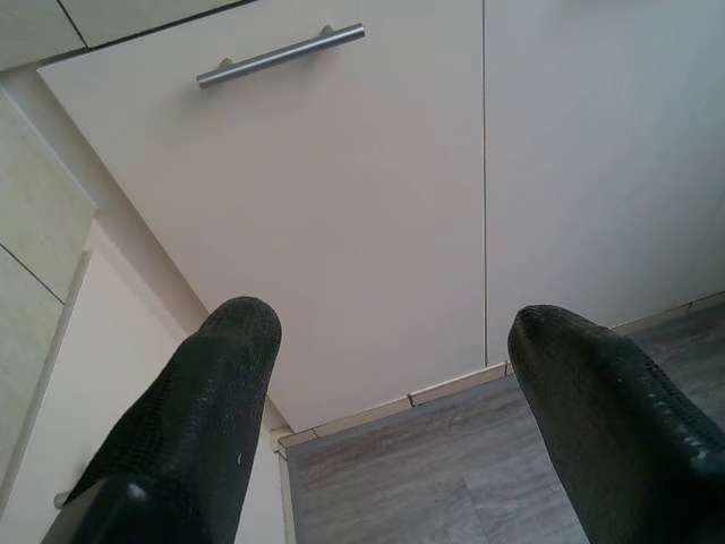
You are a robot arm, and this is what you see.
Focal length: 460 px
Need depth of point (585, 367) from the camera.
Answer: About 0.073 m.
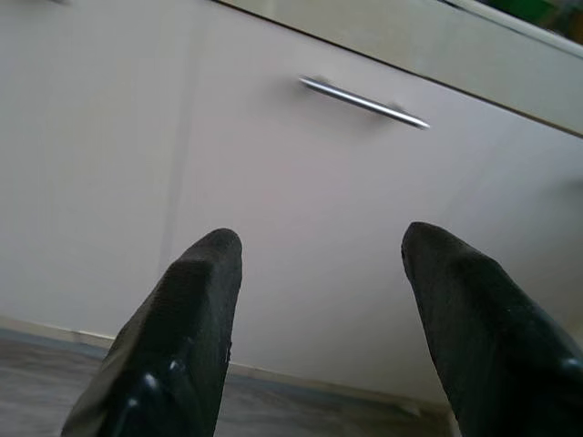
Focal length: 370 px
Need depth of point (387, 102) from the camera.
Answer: About 0.434 m.
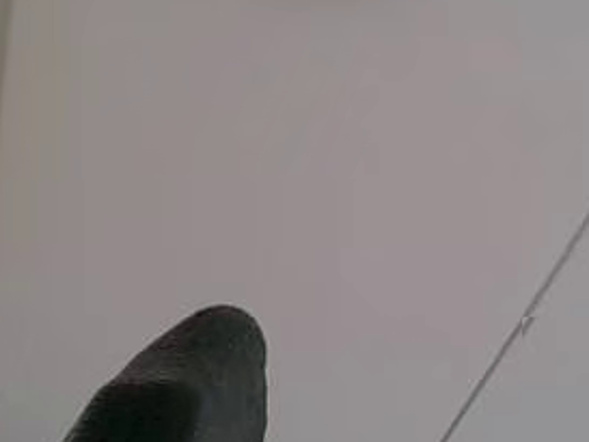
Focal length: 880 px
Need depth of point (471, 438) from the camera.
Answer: About 0.538 m.
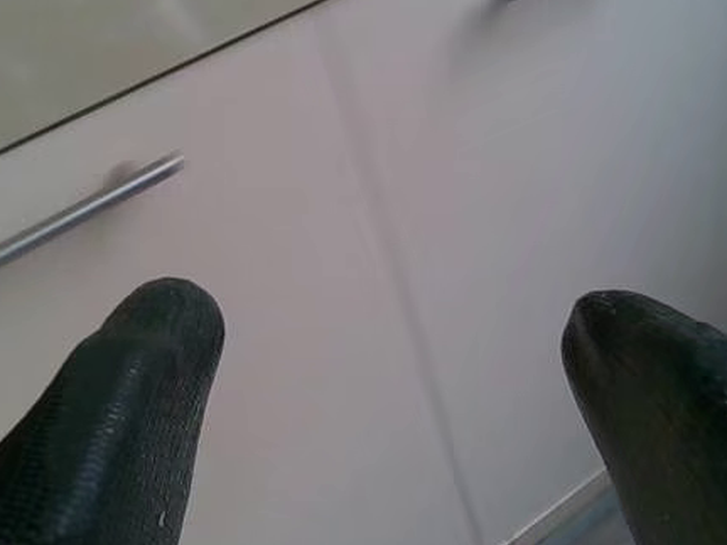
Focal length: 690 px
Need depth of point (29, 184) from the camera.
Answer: About 0.364 m.
